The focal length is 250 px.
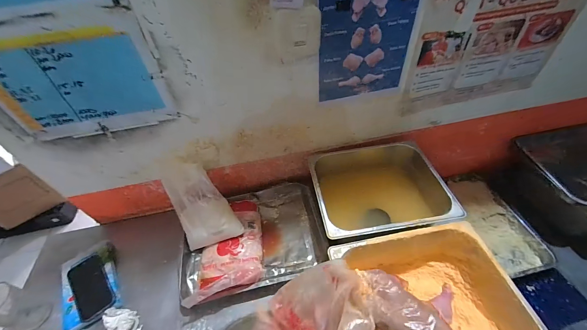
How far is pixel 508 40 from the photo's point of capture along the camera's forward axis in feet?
2.024

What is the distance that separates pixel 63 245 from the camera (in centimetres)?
67.2

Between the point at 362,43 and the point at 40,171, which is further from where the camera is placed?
the point at 40,171

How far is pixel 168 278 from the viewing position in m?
0.627

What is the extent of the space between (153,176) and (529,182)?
117.3 cm

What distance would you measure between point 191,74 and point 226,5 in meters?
0.146

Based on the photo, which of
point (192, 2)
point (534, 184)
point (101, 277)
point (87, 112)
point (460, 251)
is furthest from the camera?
point (534, 184)

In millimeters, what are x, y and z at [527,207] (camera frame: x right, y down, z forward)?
(814, 148, 885)

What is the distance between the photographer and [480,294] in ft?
1.751

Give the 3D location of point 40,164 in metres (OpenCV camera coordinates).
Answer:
(-0.581, -0.002, 0.584)

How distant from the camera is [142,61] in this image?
47.5cm

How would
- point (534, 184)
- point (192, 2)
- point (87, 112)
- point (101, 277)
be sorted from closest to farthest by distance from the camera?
point (192, 2) < point (87, 112) < point (101, 277) < point (534, 184)

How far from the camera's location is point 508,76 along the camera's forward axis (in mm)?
694

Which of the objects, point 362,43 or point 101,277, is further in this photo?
point 101,277

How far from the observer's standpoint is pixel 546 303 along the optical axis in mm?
728

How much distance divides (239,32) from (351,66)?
0.826ft

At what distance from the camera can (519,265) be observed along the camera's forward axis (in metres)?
0.798

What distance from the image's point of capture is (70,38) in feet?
1.410

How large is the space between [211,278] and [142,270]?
18.2 cm

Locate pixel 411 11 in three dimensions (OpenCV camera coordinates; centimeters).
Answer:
(24.0, -31.5, 52.0)

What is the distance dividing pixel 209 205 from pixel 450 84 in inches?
27.67

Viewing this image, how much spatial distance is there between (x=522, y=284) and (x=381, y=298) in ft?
2.341

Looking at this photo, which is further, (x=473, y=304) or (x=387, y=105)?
(x=387, y=105)
